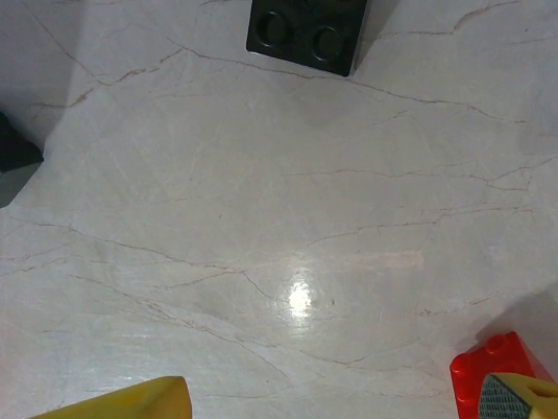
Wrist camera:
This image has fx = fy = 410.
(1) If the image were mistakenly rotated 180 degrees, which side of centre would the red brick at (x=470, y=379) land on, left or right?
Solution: left
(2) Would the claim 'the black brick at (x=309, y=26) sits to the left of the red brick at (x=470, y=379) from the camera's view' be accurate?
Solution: yes
